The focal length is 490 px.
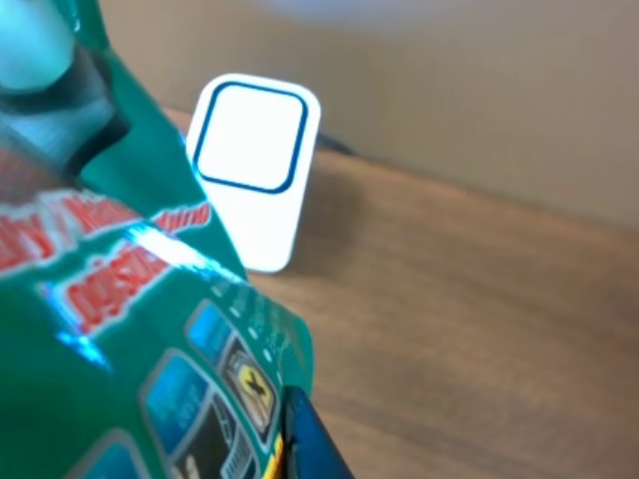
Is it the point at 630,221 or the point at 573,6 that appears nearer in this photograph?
the point at 573,6

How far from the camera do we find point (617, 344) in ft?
1.26

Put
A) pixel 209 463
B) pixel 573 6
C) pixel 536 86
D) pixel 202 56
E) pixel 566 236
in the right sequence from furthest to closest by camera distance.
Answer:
pixel 566 236, pixel 202 56, pixel 536 86, pixel 573 6, pixel 209 463

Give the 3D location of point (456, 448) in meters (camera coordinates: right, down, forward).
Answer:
(0.084, 0.130, 0.315)

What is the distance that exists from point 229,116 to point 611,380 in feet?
1.08

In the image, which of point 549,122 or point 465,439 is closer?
point 465,439

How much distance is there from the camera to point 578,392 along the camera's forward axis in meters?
0.35

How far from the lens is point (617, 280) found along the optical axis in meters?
0.42

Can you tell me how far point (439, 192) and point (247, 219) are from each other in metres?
0.20

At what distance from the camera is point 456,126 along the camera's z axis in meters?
0.41

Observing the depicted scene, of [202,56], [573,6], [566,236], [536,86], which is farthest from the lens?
[566,236]

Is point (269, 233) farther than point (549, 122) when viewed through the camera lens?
No

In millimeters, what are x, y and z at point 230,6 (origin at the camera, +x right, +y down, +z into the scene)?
(-68, -179, 365)

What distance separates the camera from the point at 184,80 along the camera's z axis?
43.0cm

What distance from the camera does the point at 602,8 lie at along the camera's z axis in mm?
314

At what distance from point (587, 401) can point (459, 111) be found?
22.7cm

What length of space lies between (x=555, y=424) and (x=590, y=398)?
0.04 metres

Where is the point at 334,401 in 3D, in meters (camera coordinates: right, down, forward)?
(0.009, 0.105, 0.318)

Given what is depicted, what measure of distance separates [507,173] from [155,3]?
0.32m

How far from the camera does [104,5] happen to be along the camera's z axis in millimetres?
387

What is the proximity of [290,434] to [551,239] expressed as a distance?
0.42m

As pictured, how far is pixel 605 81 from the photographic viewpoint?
1.150ft

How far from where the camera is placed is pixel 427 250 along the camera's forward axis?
1.336ft
